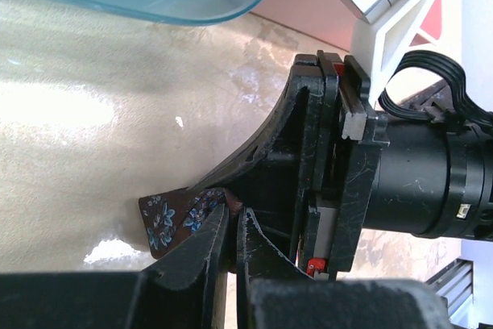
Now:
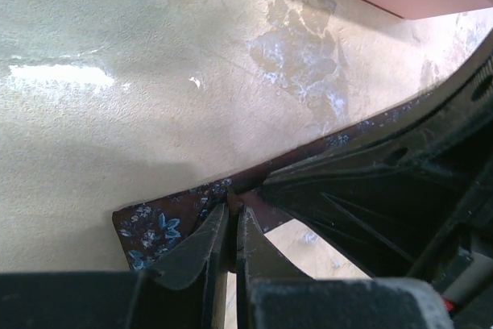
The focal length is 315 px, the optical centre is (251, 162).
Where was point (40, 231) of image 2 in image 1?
[78, 206]
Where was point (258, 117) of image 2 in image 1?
[239, 128]
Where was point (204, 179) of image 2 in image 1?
[200, 175]
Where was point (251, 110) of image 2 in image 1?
[234, 123]
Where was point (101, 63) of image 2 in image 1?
[124, 84]
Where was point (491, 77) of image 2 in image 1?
moved
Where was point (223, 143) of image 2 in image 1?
[213, 147]
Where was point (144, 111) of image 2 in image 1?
[154, 120]
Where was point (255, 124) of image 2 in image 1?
[238, 134]
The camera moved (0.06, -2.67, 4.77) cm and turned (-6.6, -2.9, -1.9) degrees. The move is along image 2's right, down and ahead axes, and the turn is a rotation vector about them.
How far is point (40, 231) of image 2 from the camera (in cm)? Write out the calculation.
Match in image 1: (78, 206)
Lens distortion: small
Corrected for the turn = (78, 206) rotated by (6.6, 2.9, 1.9) degrees = (99, 163)
Disparity in y = 163 - 231 = -68 px
Pixels from centre = 163 - 162 = 1 px
Depth = (focal length * move down - pixels from centre * move ahead) / disparity = (315 * (-2.67) - 1 * 4.77) / (-68) = (-841.05 - 4.77) / (-68) = -845.82 / (-68) = 12.4 cm
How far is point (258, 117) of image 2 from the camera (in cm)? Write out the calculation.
Match in image 1: (239, 128)
Lens distortion: small
Corrected for the turn = (239, 128) rotated by (6.6, 2.9, 1.9) degrees = (257, 91)
Disparity in y = 91 - 117 = -26 px
Pixels from centre = 91 - 162 = -71 px
Depth = (focal length * move down - pixels from centre * move ahead) / disparity = (315 * (-2.67) - (-71) * 4.77) / (-26) = (-841.05 - (-338.67)) / (-26) = -502.38 / (-26) = 19.3 cm
